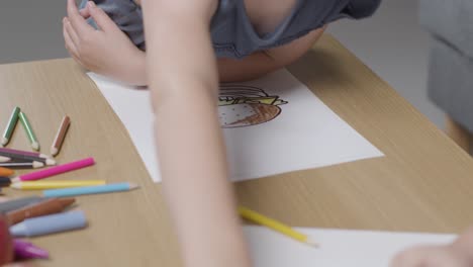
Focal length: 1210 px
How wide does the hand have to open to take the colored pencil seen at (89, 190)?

0.6 cm

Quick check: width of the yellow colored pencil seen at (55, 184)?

0.6 cm

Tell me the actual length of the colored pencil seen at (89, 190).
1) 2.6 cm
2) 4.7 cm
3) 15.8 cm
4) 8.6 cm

4)

